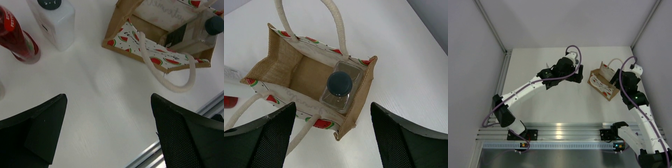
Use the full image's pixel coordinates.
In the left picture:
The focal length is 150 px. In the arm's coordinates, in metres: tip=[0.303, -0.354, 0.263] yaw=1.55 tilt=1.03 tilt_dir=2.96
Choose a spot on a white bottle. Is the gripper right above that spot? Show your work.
White bottle: at (54, 20)
Going straight down, the gripper lands at: (84, 98)
Offset right in the picture ≈ -0.064 m
Offset up in the picture ≈ 0.118 m
Picture right, in the arm's axes = (cos(yaw), sin(yaw)) = (cos(1.55), sin(1.55)) = (0.021, 1.000)
Picture up, in the arm's axes = (-sin(yaw), cos(yaw)) = (-1.000, 0.021)
Move = offset right * picture right + offset up * picture up = -0.064 * (0.021, 1.000) + 0.118 * (-1.000, 0.021) = (-0.119, -0.062) m
Goal = tip + move = (0.303, -0.354) + (-0.119, -0.062) = (0.184, -0.416) m
Distance to move = sqrt((-0.119)^2 + (-0.062)^2) = 0.134 m
Lined up (within 0.02 m)? 0.134 >= 0.02, so no
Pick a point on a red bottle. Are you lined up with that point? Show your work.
Red bottle: at (11, 33)
Going straight down, the gripper lands at: (84, 98)
Offset right in the picture ≈ -0.126 m
Offset up in the picture ≈ 0.094 m
Picture right, in the arm's axes = (cos(yaw), sin(yaw)) = (cos(1.55), sin(1.55)) = (0.021, 1.000)
Picture up, in the arm's axes = (-sin(yaw), cos(yaw)) = (-1.000, 0.021)
Move = offset right * picture right + offset up * picture up = -0.126 * (0.021, 1.000) + 0.094 * (-1.000, 0.021) = (-0.097, -0.124) m
Goal = tip + move = (0.303, -0.354) + (-0.097, -0.124) = (0.206, -0.478) m
Distance to move = sqrt((-0.097)^2 + (-0.124)^2) = 0.157 m
Lined up (within 0.02 m)? 0.157 >= 0.02, so no
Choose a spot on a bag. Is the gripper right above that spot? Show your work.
Bag: at (160, 33)
Going straight down, the gripper lands at: (84, 98)
Offset right in the picture ≈ 0.228 m
Offset up in the picture ≈ 0.199 m
Picture right, in the arm's axes = (cos(yaw), sin(yaw)) = (cos(1.55), sin(1.55)) = (0.021, 1.000)
Picture up, in the arm's axes = (-sin(yaw), cos(yaw)) = (-1.000, 0.021)
Move = offset right * picture right + offset up * picture up = 0.228 * (0.021, 1.000) + 0.199 * (-1.000, 0.021) = (-0.194, 0.232) m
Goal = tip + move = (0.303, -0.354) + (-0.194, 0.232) = (0.109, -0.122) m
Distance to move = sqrt((-0.194)^2 + 0.232^2) = 0.302 m
Lined up (within 0.02 m)? 0.302 >= 0.02, so no
